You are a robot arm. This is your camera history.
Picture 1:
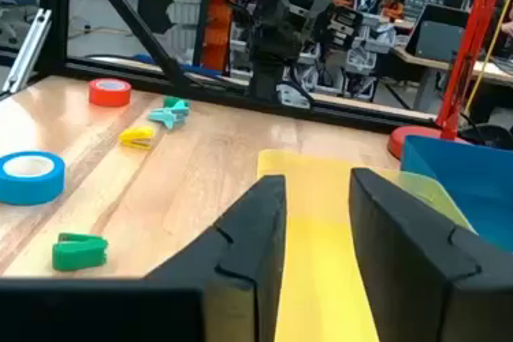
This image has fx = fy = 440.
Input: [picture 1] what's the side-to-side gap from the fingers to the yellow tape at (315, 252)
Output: Right by 28 millimetres
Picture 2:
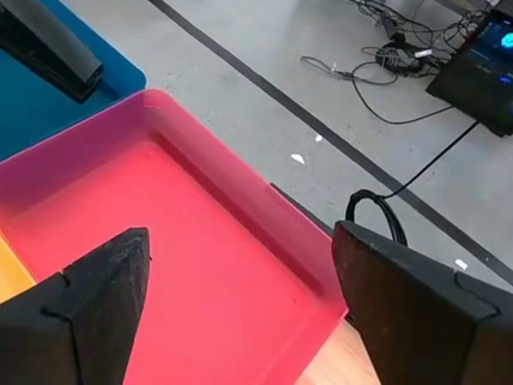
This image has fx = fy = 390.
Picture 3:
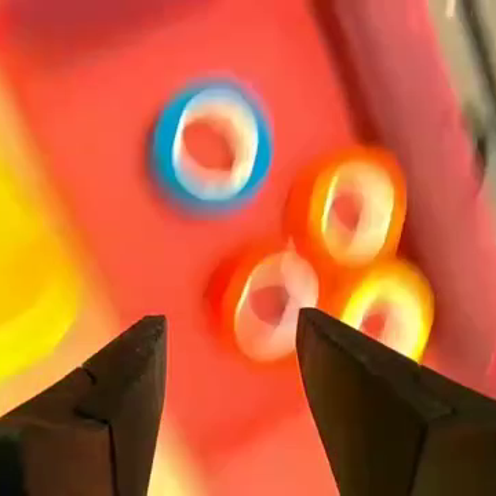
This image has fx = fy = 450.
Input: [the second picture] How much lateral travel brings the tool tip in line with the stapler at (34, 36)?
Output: Left by 157 millimetres
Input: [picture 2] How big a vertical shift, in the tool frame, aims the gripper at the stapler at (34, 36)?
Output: Up by 48 millimetres
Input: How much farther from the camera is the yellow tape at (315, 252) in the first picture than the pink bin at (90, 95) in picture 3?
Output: 182 millimetres
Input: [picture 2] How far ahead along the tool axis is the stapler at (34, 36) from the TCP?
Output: About 258 millimetres
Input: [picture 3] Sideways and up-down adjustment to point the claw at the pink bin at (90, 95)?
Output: Left by 60 millimetres, up by 50 millimetres
